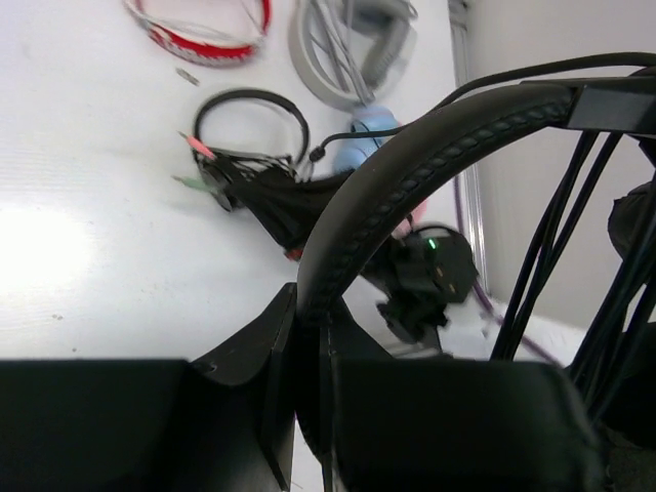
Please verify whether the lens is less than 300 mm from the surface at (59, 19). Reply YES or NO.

NO.

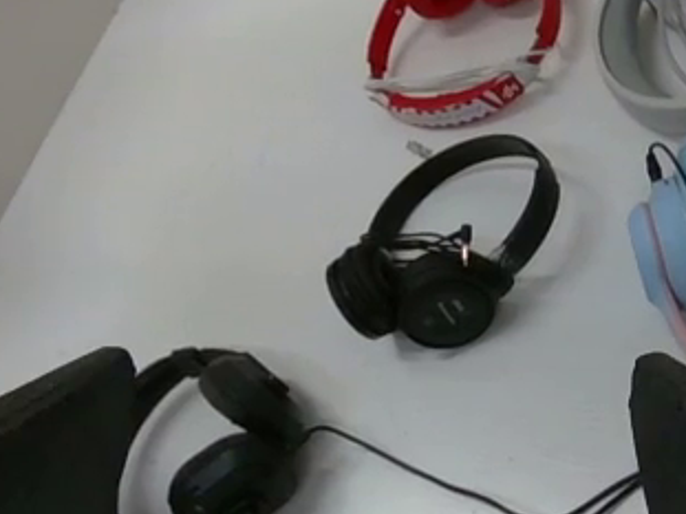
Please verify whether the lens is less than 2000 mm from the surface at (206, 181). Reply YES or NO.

YES.

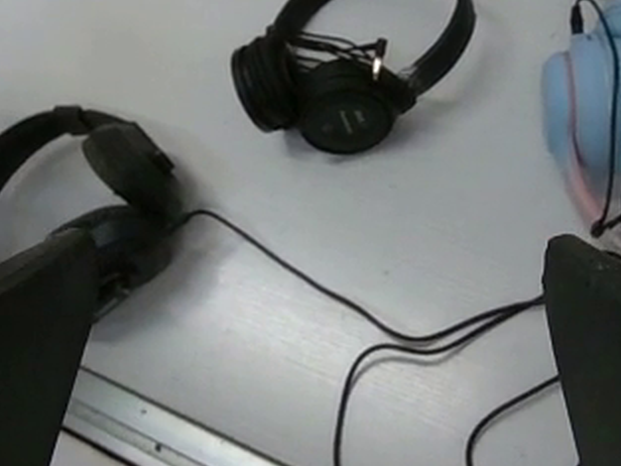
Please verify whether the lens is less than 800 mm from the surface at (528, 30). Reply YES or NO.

YES.

